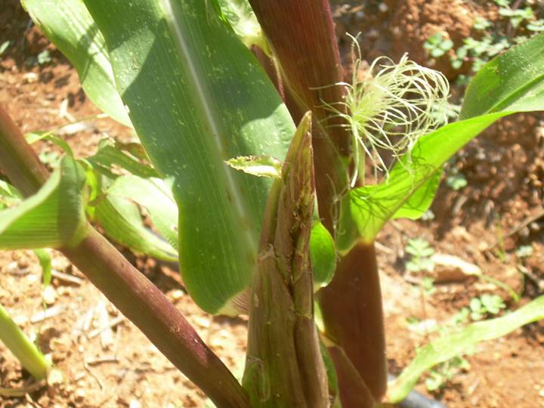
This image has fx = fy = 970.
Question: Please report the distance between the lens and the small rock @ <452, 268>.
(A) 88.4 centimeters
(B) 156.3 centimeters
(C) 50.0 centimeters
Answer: A

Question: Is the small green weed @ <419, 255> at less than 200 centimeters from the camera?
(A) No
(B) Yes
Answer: B

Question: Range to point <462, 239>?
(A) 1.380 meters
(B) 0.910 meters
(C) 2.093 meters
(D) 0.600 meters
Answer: B

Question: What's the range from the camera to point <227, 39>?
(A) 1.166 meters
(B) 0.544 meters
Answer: B

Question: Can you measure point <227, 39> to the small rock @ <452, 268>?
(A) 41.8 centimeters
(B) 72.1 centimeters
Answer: A

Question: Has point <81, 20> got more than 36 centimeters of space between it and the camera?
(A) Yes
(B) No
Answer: A

